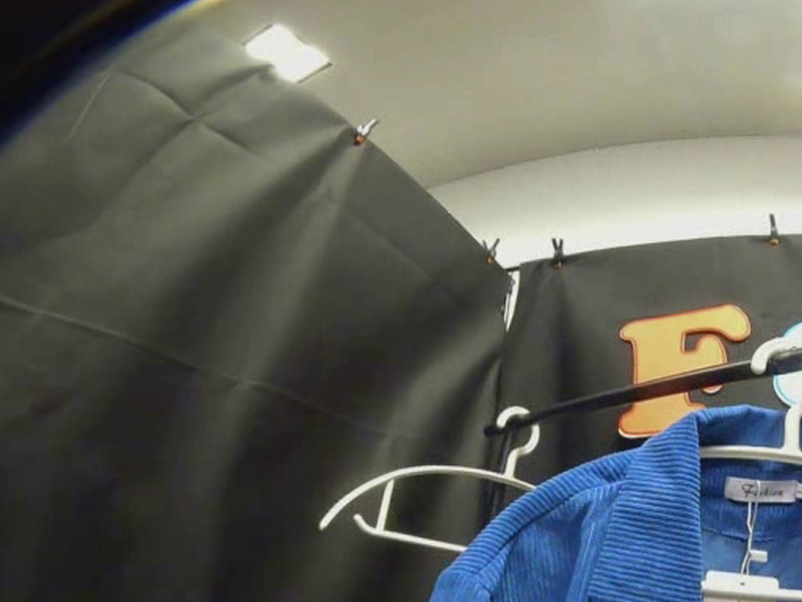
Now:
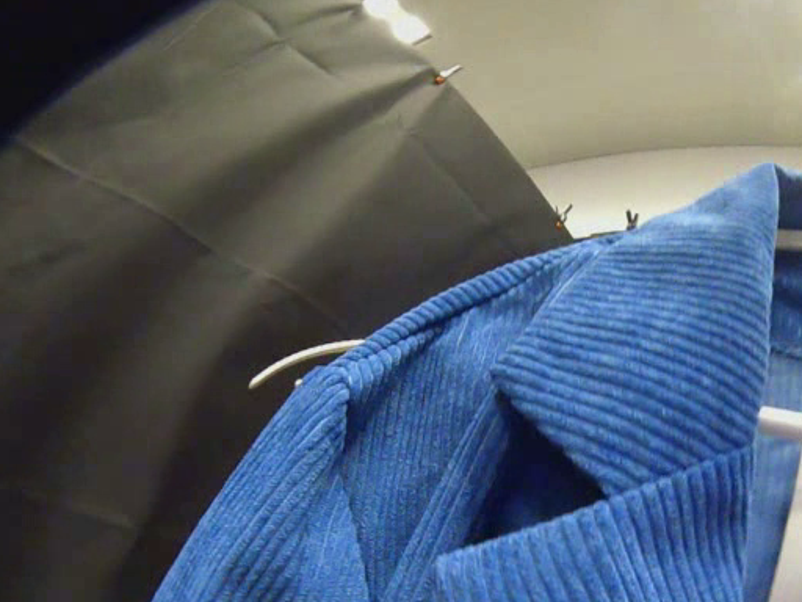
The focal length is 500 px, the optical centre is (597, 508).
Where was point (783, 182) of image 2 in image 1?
[693, 427]
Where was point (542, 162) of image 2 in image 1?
[462, 173]
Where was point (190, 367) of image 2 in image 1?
[213, 479]
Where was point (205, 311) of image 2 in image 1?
[212, 426]
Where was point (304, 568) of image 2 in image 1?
out of view
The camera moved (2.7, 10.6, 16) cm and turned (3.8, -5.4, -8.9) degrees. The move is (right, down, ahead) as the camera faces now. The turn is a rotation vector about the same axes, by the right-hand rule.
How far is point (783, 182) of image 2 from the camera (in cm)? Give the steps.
In image 1: (693, 427)
Lens distortion: too large to triangulate
Depth ≈ 13.3 cm
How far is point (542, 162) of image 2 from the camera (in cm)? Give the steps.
In image 1: (462, 173)
Lens distortion: too large to triangulate
Depth ≈ 189.0 cm
